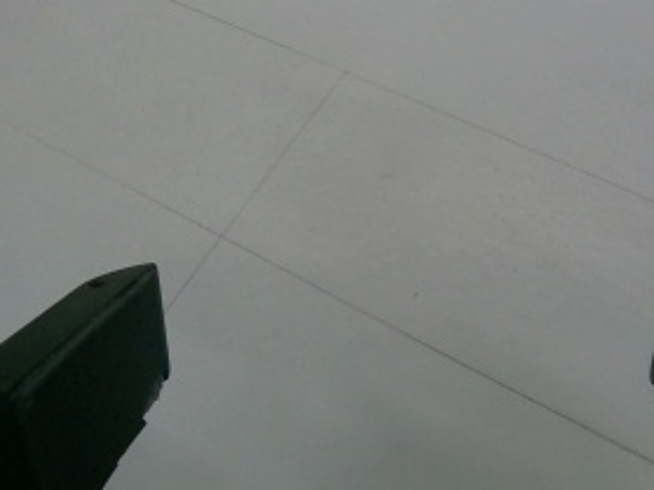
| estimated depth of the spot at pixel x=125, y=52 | 24 centimetres |
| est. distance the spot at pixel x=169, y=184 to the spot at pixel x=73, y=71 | 8 centimetres |
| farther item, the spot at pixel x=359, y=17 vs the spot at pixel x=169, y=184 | The spot at pixel x=359, y=17 |
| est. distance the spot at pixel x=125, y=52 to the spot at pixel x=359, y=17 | 11 centimetres |
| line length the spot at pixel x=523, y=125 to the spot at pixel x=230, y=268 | 13 centimetres |
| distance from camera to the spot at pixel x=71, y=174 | 21 centimetres |
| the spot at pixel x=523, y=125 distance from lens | 21 centimetres |
